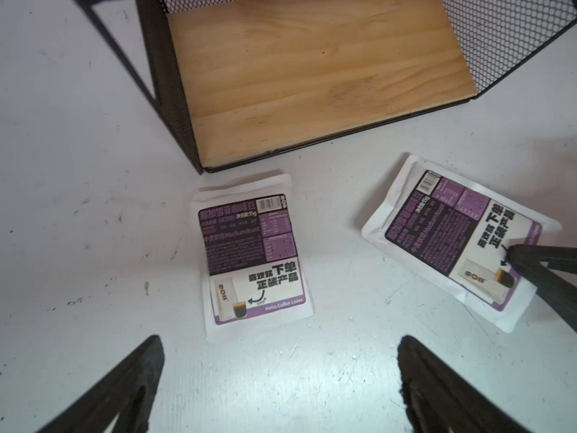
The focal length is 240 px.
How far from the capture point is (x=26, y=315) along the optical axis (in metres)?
0.20

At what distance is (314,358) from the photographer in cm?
21.6

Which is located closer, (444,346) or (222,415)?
(222,415)

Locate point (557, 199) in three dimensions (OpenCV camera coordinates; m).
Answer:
(0.279, -0.017, 0.265)

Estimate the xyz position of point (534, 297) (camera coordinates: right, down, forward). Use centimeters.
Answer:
(23.7, 7.3, 24.6)

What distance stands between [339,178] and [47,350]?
29.2 centimetres

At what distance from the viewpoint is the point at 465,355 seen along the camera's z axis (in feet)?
0.76

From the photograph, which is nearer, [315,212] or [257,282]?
[257,282]

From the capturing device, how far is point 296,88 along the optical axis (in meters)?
0.23

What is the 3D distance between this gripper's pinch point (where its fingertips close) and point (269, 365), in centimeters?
13.7

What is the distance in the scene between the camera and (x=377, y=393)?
21.8cm

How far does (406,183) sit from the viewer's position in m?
0.24

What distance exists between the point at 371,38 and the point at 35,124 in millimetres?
336

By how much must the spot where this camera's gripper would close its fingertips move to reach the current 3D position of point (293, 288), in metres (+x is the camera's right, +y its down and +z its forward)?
(0.008, 0.009, 0.117)

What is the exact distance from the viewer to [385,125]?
25.6cm

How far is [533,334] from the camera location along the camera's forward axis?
24.1 centimetres

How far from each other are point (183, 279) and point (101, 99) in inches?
7.23

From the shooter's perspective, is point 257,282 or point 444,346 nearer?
point 257,282

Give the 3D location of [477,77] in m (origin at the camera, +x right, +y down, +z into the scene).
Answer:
(0.193, -0.134, 0.255)

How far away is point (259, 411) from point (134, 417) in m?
0.16

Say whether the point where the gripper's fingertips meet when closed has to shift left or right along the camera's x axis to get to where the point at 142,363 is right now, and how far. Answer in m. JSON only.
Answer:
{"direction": "left", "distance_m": 0.045}

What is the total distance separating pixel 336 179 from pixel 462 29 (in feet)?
0.65

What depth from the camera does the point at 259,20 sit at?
23.6 centimetres

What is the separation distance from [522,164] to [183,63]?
1.176ft

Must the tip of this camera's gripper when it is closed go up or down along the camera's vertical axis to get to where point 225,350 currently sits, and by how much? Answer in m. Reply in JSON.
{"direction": "down", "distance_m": 0.059}
